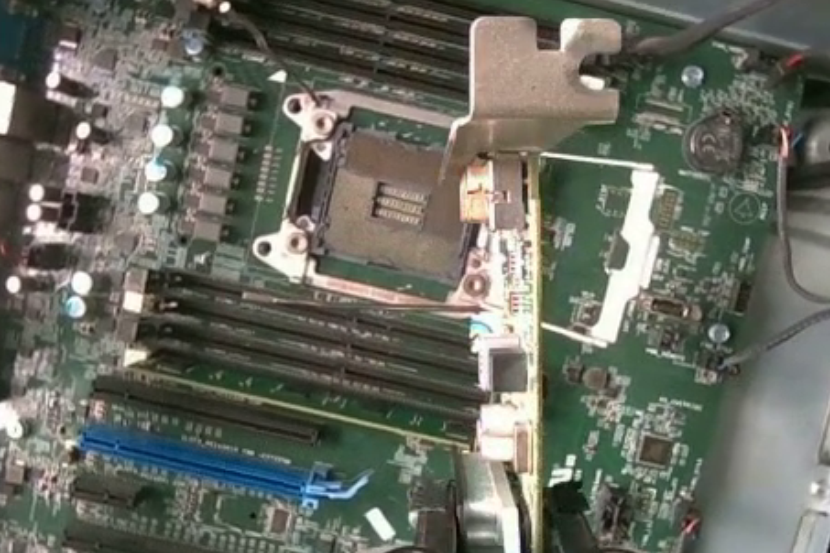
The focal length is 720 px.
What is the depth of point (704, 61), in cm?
27.8
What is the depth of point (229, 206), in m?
0.277
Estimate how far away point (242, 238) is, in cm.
28.1
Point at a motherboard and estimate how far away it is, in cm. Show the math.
Location: (279, 317)
Opposite edges: (10, 276), (716, 417)
Size in pixels = √((716 − 10)² + (417 − 276)²) = 720 px
Physical size ≈ 28.4 cm
Depth = focal length × physical size ÷ size in pixels = 720 × 28.4 ÷ 720 = 28.4 cm
